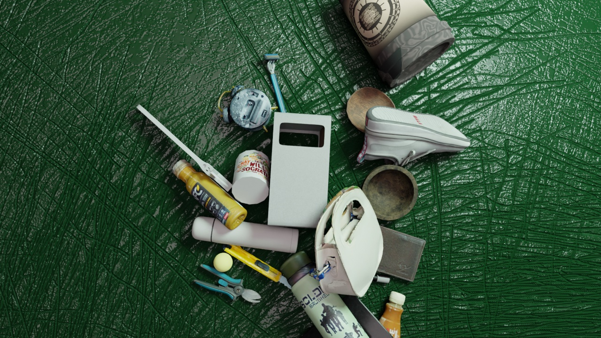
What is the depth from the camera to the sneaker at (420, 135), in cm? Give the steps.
Edge pixels: (364, 135), (470, 142)
Physical size across the line of sight ≈ 23.3 cm
Apparent size = √((470 - 364)² + (142 - 135)²) = 106 px
Focal length ≈ 430 px
Depth = focal length · physical size / apparent size = 430 · 23.3 / 106 = 94.5 cm
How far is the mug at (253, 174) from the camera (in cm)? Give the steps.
Edge pixels: (250, 150), (250, 204)
Physical size across the line of sight ≈ 11.6 cm
Apparent size = 204 - 150 = 54 px
Depth = focal length · physical size / apparent size = 430 · 11.6 / 54 = 92.4 cm
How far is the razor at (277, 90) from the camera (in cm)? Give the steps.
Edge pixels: (274, 53), (281, 112)
Physical size across the line of sight ≈ 13.3 cm
Apparent size = √((281 - 274)² + (112 - 53)²) = 59 px
Depth = focal length · physical size / apparent size = 430 · 13.3 / 59 = 96.9 cm
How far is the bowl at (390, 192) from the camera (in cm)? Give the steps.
Edge pixels: (362, 189), (418, 189)
Physical size across the line of sight ≈ 12.3 cm
Apparent size = 418 - 362 = 56 px
Depth = focal length · physical size / apparent size = 430 · 12.3 / 56 = 94.4 cm
